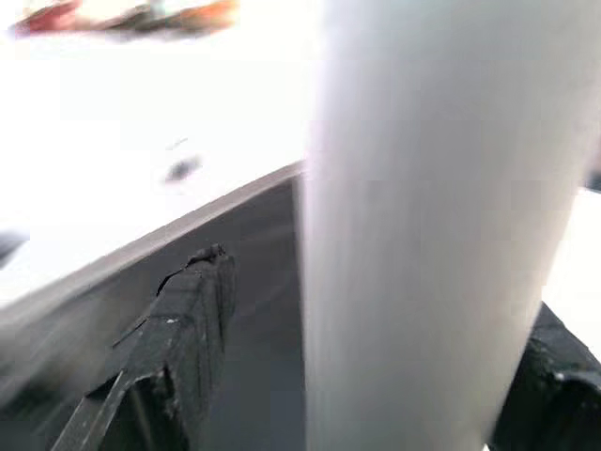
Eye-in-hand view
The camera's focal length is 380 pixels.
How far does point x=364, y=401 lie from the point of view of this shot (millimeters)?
62 millimeters
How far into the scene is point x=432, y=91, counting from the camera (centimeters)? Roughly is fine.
4 centimeters
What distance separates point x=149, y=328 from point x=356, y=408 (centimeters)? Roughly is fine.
4 centimeters
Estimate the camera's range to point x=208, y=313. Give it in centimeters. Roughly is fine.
8 centimeters
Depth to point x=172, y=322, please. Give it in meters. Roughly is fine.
0.07 meters
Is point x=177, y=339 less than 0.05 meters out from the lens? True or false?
False
